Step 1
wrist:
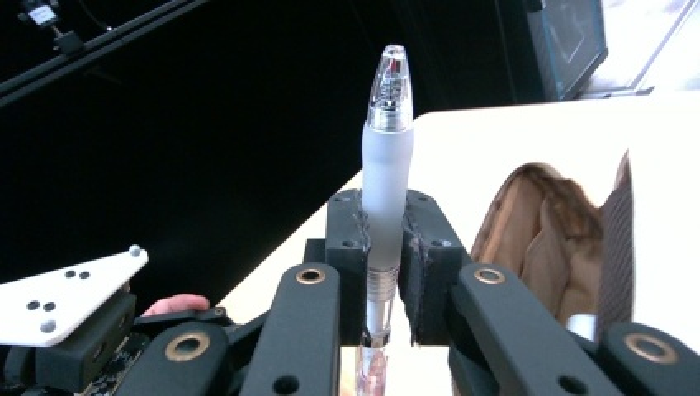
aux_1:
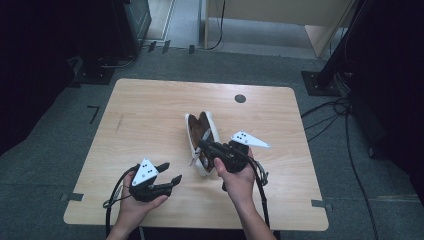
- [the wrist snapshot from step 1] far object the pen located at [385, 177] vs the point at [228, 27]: The point at [228, 27]
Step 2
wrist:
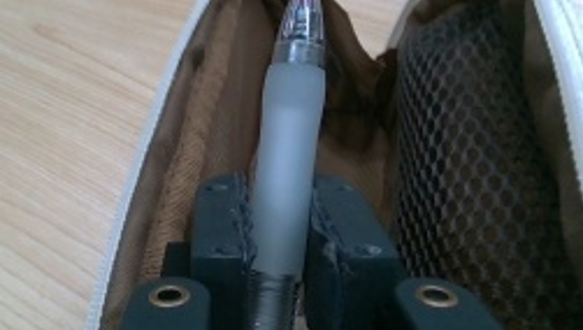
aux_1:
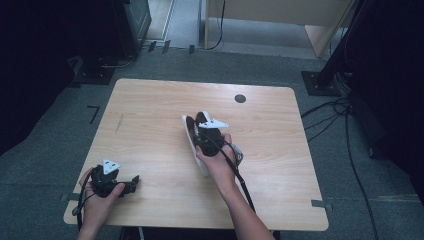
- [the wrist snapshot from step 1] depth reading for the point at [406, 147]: 8 cm
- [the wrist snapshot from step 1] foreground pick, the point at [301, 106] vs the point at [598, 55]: The point at [301, 106]
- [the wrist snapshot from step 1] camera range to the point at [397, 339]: 31 cm
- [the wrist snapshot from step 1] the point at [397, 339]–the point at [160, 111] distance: 96 cm
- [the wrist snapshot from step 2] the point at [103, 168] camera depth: 23 cm
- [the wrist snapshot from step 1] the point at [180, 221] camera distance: 106 cm
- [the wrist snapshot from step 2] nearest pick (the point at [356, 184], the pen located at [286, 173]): The pen located at [286, 173]
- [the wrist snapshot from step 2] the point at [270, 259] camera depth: 10 cm
